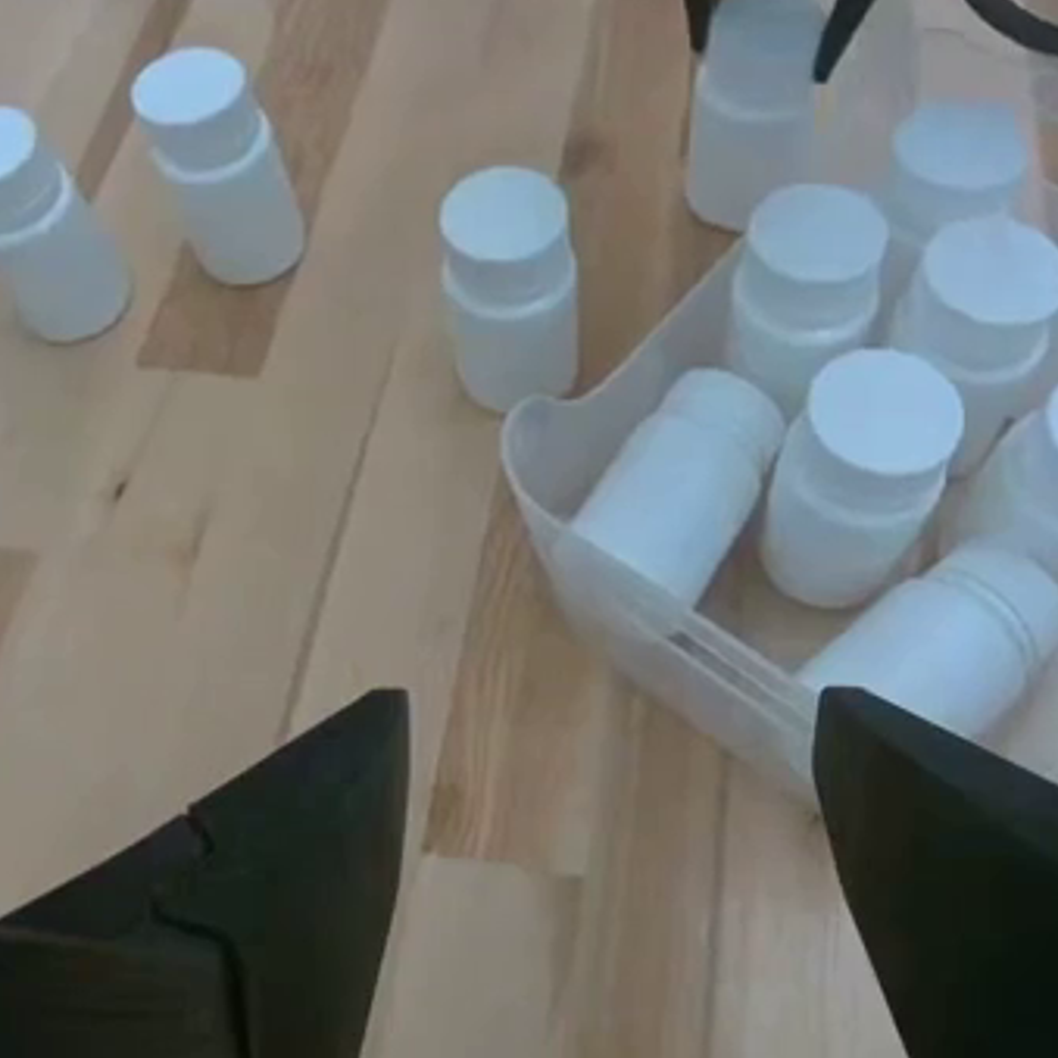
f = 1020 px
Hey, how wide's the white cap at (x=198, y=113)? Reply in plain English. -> The real width of the white cap at (x=198, y=113) is roughly 3.3 centimetres.
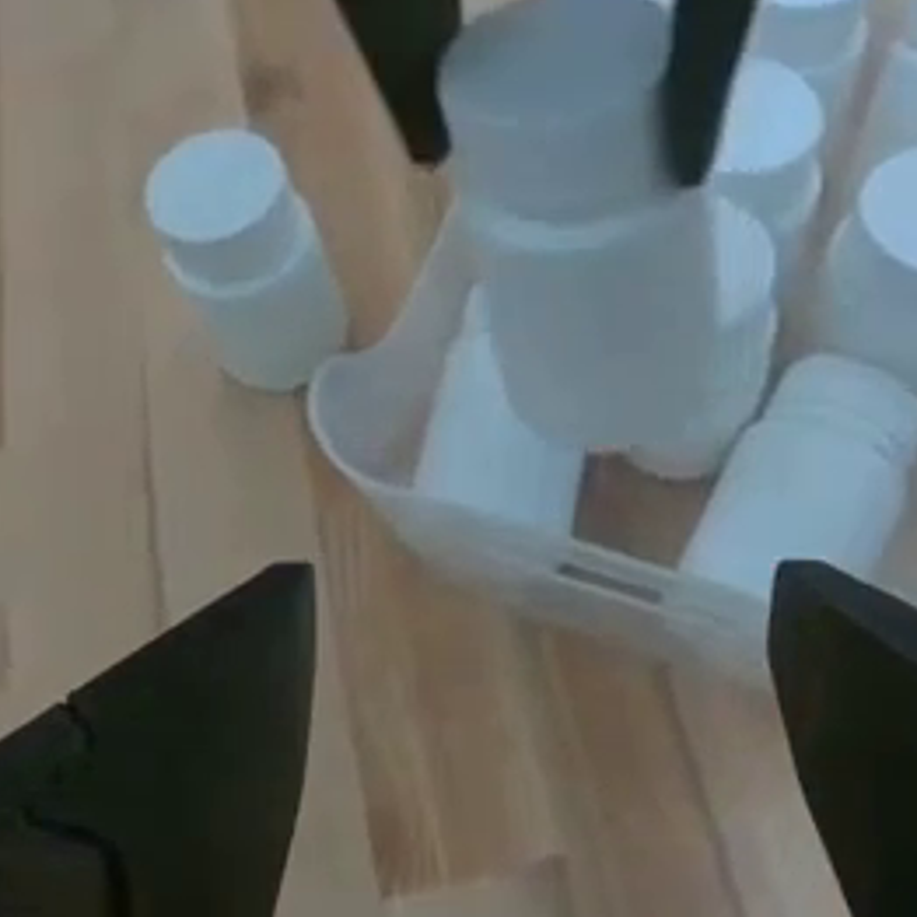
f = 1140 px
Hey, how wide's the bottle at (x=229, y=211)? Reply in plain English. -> The real width of the bottle at (x=229, y=211) is roughly 3.6 centimetres.
